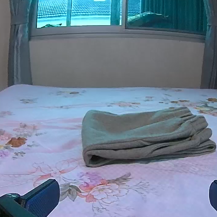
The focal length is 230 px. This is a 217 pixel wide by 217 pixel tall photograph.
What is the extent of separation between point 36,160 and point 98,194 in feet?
0.607

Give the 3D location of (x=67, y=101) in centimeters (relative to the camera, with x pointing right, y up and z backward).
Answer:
(-18.7, 3.3, -103.1)

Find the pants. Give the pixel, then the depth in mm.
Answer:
(146, 137), 446 mm

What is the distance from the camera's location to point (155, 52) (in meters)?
1.923

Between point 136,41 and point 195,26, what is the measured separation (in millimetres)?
641

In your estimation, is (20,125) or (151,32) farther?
(151,32)

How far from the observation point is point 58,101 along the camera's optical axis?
1.036 meters

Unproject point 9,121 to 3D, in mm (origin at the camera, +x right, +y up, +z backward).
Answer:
(-336, -39, -723)

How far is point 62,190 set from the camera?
1.090ft

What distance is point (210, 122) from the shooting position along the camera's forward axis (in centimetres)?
69.1

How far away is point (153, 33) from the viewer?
1913 millimetres

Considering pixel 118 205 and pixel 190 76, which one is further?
pixel 190 76

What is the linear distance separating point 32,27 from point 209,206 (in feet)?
6.673

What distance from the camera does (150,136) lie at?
0.450 metres

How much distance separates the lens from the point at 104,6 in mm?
1974

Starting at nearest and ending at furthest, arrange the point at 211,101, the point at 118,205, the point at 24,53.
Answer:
the point at 118,205
the point at 211,101
the point at 24,53

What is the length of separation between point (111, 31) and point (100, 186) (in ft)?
5.751

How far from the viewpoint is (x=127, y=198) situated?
316 millimetres
